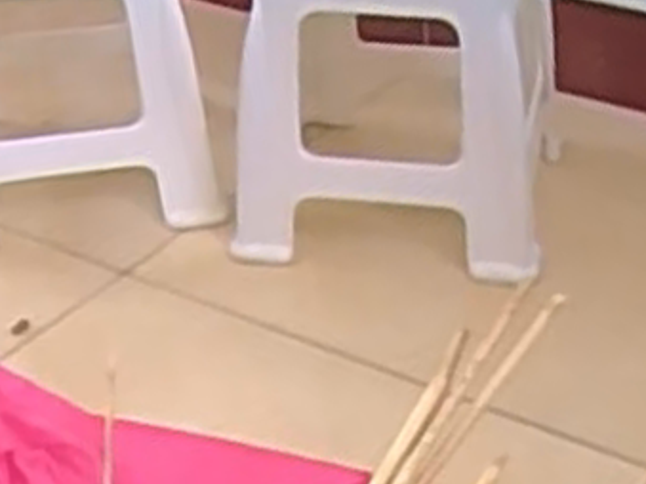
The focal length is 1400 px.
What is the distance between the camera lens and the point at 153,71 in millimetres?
1405

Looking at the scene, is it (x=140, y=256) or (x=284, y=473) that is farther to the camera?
(x=140, y=256)

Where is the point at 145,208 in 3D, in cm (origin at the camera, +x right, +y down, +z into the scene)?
(-18.1, -3.4, 144.6)

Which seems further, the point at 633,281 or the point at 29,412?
the point at 633,281

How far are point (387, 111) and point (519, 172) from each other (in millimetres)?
289

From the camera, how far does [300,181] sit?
1348mm

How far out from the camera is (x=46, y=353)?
4.263ft

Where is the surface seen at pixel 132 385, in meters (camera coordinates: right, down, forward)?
(-0.169, 0.128, 1.255)

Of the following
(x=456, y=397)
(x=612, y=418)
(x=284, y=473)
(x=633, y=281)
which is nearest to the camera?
(x=456, y=397)

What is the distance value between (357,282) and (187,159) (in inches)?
8.82

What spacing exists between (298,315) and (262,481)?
239 mm

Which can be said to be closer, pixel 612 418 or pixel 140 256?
pixel 612 418

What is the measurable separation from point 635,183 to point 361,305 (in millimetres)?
381

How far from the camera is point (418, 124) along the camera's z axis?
1.586 metres

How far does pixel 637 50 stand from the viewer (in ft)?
4.974

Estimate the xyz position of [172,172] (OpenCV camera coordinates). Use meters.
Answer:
(-0.151, -0.070, 1.425)

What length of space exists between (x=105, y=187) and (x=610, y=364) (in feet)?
1.757

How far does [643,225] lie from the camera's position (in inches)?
57.43

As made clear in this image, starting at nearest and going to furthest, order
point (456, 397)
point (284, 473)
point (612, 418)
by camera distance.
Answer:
point (456, 397)
point (284, 473)
point (612, 418)

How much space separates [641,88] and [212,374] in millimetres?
598

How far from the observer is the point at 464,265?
1.353m

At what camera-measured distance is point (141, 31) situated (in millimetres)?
1396

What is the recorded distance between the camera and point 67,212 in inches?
57.01
